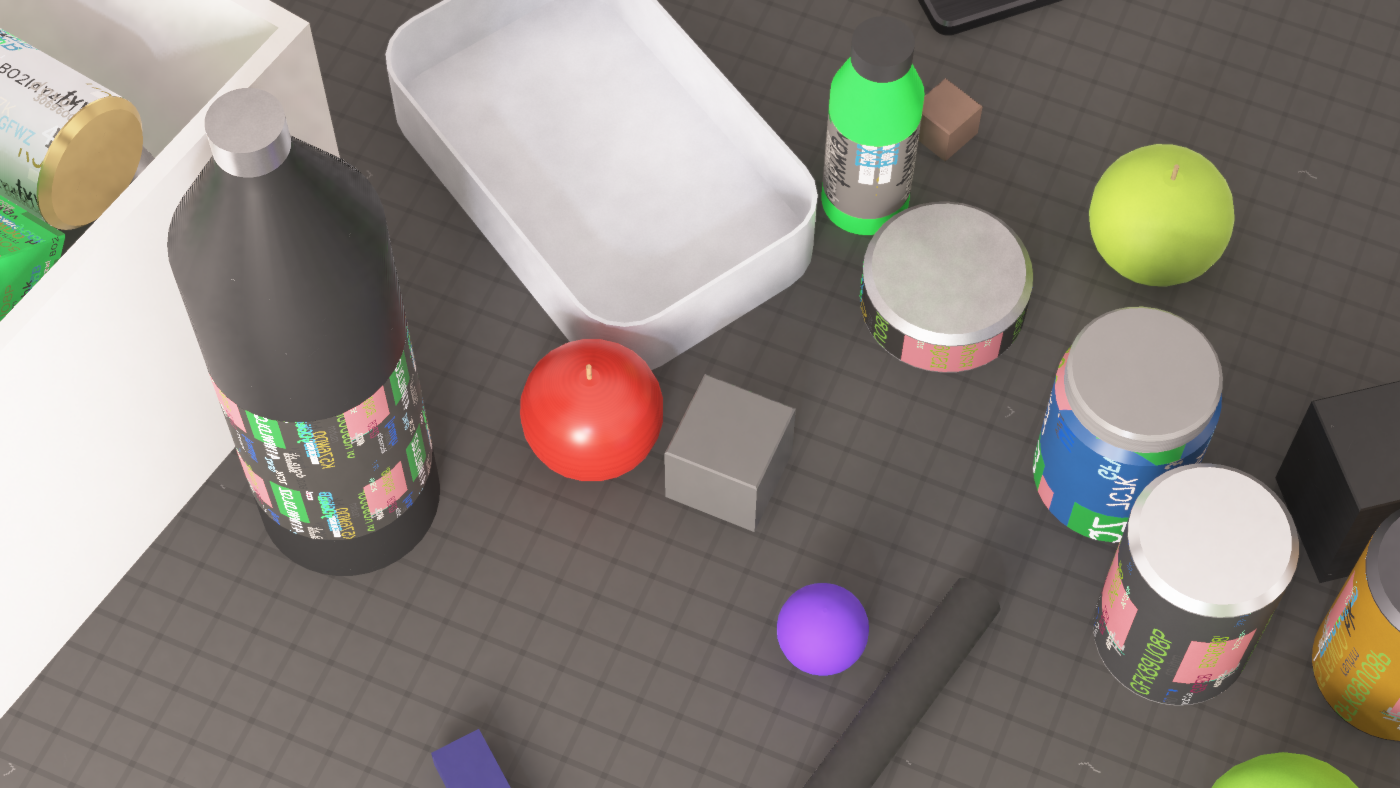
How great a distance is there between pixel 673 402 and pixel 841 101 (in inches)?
6.73

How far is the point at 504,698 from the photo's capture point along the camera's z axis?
3.609 ft

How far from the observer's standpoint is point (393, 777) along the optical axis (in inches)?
42.56

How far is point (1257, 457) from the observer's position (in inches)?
45.79

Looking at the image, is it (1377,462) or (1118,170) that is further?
(1118,170)

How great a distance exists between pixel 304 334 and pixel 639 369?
0.747ft

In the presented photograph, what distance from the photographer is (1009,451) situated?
1164mm

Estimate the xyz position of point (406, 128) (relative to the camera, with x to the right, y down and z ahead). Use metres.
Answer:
(-0.155, -0.140, 1.244)

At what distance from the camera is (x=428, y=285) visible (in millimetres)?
1210

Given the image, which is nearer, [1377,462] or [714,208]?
[1377,462]

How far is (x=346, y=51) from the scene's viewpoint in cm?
128.3

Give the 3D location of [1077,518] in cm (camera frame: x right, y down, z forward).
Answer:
(18.0, 5.9, 112.5)

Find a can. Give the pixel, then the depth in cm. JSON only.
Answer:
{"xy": [1194, 583], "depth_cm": 100.9}

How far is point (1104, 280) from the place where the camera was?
1.21 m

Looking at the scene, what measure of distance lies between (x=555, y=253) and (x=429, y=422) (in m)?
0.12

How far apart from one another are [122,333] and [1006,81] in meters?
0.51

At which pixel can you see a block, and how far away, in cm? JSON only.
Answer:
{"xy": [948, 119], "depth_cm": 123.0}

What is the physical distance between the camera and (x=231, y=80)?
3.285 feet

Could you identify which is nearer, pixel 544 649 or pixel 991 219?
pixel 544 649
